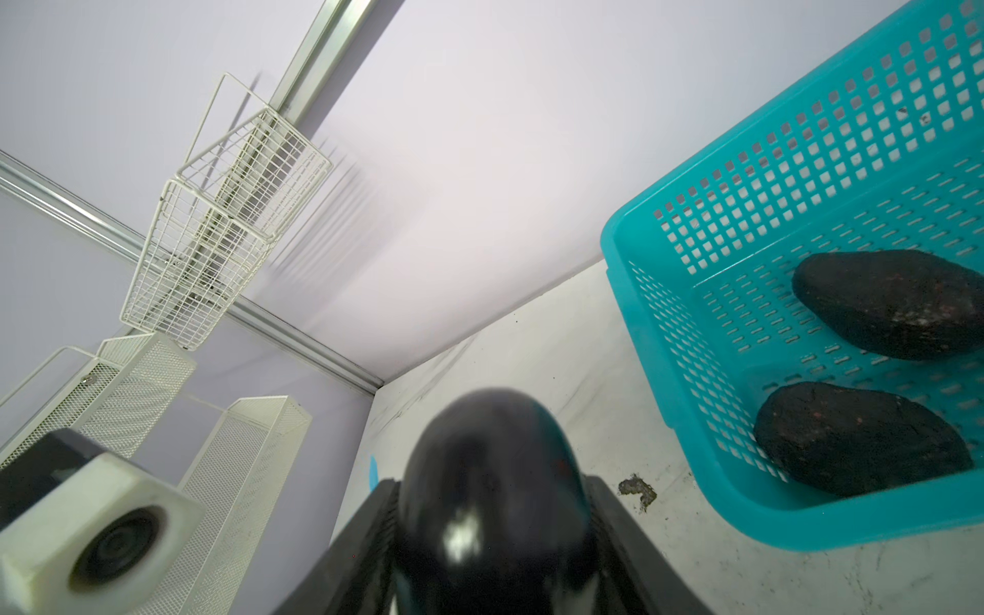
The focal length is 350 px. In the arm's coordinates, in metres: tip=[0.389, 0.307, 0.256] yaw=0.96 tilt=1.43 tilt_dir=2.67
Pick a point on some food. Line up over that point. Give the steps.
Food: at (859, 298)
Spot straight below the gripper: (482, 493)
Gap right in the picture: about 0.141 m
Gap up in the picture: about 0.121 m
Picture right, in the arm's axes = (cos(yaw), sin(yaw)) = (cos(0.96), sin(0.96)) = (0.574, 0.819)
Picture up, in the arm's axes = (-sin(yaw), cos(yaw)) = (-0.819, 0.574)
Move = gap right * picture right + gap up * picture up = 0.141 * (0.574, 0.819) + 0.121 * (-0.819, 0.574) = (-0.018, 0.185) m
Goal = tip + move = (0.389, 0.307) + (-0.018, 0.185) = (0.371, 0.492) m
Distance to move = sqrt((-0.018)^2 + 0.185^2) = 0.186 m
Lined up already (within 0.02 m)? 0.186 >= 0.02, so no
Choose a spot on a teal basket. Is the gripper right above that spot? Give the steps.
Teal basket: at (852, 167)
Spot straight below the gripper: (482, 493)
Gap right in the picture: about 0.216 m
Gap up in the picture: about 0.234 m
Picture right, in the arm's axes = (cos(yaw), sin(yaw)) = (cos(0.96), sin(0.96)) = (0.574, 0.819)
Picture up, in the arm's axes = (-sin(yaw), cos(yaw)) = (-0.819, 0.574)
Move = gap right * picture right + gap up * picture up = 0.216 * (0.574, 0.819) + 0.234 * (-0.819, 0.574) = (-0.068, 0.311) m
Goal = tip + move = (0.389, 0.307) + (-0.068, 0.311) = (0.321, 0.618) m
Distance to move = sqrt((-0.068)^2 + 0.311^2) = 0.318 m
Lined up (within 0.02 m)? 0.318 >= 0.02, so no
